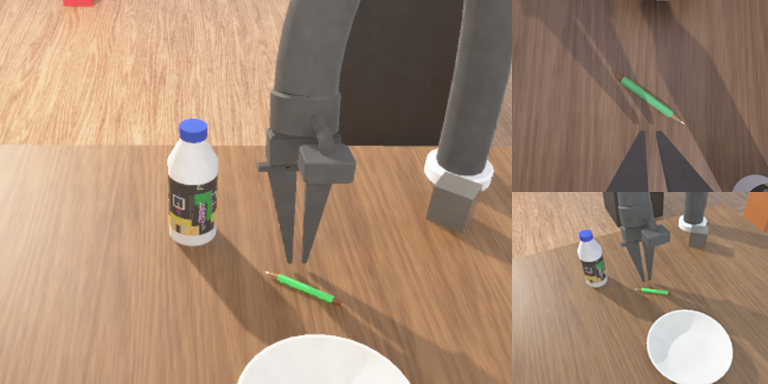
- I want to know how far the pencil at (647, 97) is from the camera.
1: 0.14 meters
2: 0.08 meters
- 1
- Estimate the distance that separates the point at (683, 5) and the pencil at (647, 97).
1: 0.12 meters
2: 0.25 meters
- 1
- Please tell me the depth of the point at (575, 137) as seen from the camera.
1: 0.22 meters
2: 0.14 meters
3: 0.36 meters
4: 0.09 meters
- 2
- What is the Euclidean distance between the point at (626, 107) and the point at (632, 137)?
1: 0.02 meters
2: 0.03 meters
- 2
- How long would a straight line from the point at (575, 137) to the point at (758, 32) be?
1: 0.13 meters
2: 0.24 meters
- 2
